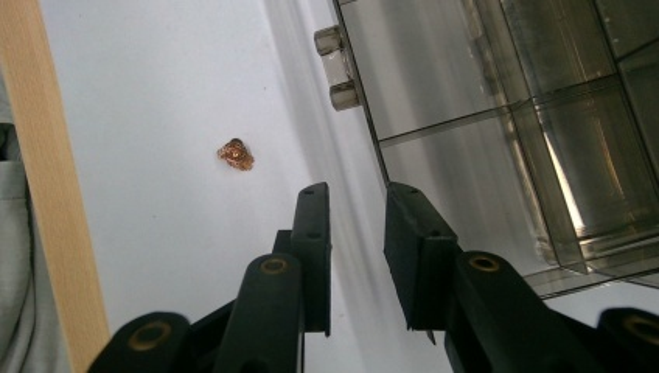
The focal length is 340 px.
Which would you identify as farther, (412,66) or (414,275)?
(412,66)

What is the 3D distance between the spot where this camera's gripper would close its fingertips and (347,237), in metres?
0.07

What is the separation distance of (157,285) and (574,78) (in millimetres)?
251

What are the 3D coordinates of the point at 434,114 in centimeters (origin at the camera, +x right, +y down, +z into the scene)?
(5.8, -4.0, 18.5)

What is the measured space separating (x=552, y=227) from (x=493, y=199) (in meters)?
0.04

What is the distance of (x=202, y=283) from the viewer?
0.18 meters

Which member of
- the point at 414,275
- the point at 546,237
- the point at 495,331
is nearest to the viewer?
the point at 495,331

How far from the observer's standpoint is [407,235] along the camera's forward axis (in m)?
0.08

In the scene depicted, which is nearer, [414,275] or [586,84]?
[414,275]

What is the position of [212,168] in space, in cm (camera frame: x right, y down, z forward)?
(-6.3, -1.0, 18.2)

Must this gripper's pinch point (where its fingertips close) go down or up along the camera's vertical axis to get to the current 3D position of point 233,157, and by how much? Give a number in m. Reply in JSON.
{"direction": "up", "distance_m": 0.024}

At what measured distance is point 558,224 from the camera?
18.0 cm

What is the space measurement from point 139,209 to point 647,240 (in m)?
0.27

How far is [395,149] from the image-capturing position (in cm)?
18.3

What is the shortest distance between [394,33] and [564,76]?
97mm

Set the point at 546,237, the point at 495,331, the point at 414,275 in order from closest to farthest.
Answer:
the point at 495,331 < the point at 414,275 < the point at 546,237

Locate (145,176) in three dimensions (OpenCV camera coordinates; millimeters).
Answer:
(-99, -6, 182)

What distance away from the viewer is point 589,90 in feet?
0.60

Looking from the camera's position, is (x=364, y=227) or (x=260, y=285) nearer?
(x=260, y=285)

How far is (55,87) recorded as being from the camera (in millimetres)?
206

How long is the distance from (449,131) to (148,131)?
0.541 feet

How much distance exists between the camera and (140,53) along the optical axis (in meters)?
0.19

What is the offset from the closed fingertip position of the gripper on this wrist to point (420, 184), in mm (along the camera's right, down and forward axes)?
(41, -10, 70)

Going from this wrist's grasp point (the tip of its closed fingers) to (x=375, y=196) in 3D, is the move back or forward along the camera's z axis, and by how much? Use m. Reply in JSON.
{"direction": "forward", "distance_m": 0.069}

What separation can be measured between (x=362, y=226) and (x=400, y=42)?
0.10m

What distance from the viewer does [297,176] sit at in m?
0.18

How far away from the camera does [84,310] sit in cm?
19.7
